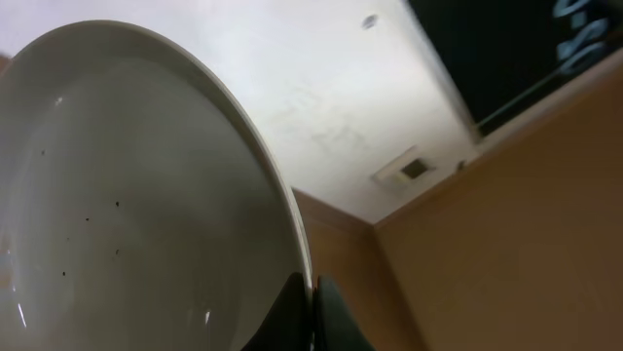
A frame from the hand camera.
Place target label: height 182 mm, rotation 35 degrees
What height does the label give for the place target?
182 mm

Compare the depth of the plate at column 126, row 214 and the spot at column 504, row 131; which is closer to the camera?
plate at column 126, row 214

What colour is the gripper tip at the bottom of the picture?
Black

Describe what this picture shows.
A close-up, tilted view from a gripper shows a large pale, round, plate-like object, with a blurry white surface, brown areas and a dark panel behind it.

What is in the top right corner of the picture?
It is a blurry dark panel with some pale markings on it.

